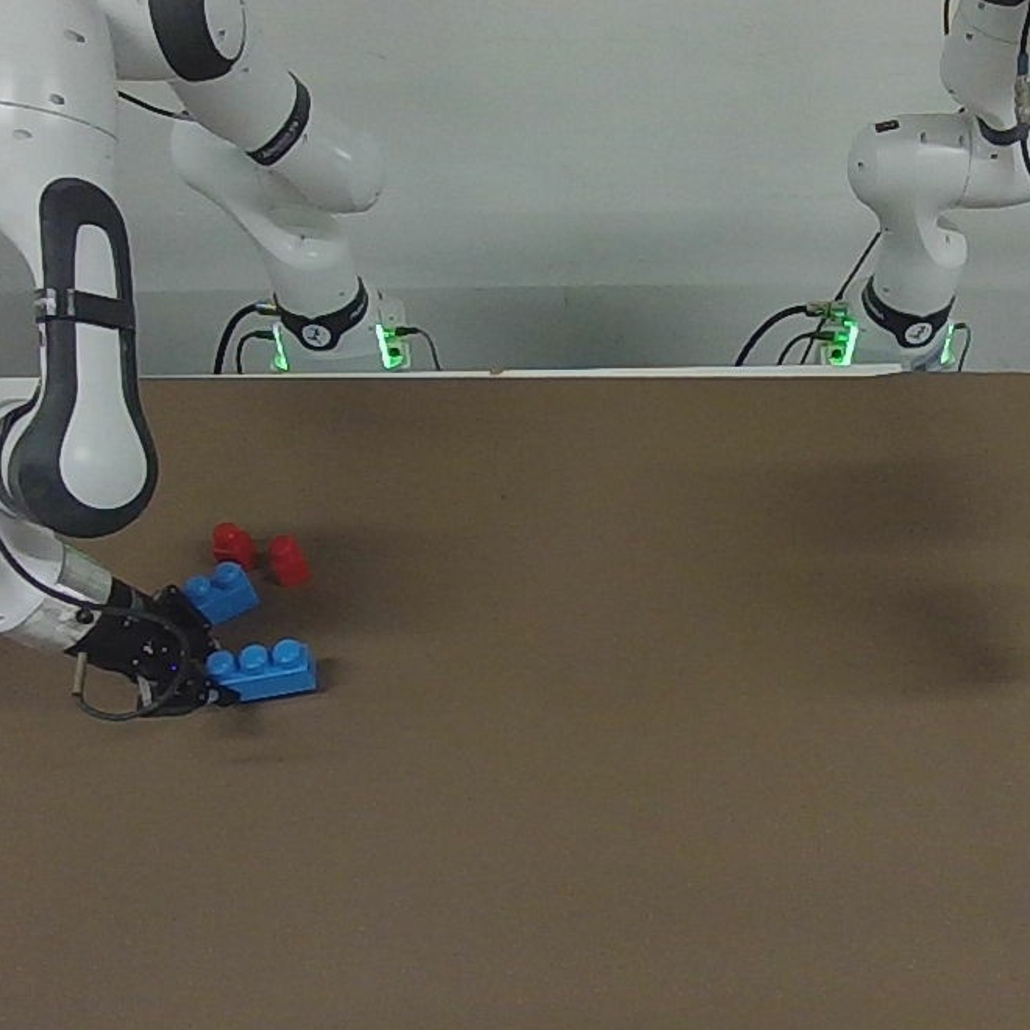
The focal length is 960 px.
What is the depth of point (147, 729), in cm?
94.3
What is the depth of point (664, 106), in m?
1.612
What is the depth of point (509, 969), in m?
0.822
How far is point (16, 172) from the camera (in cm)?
68.7
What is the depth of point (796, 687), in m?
0.989
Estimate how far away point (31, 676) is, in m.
0.973
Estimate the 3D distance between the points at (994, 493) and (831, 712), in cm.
36.8
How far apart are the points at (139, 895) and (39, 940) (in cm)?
8.4
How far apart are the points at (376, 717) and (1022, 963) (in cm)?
63.8
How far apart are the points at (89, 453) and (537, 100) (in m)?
1.164
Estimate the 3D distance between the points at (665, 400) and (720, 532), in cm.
21.8
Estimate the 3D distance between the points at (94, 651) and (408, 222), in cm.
118.6
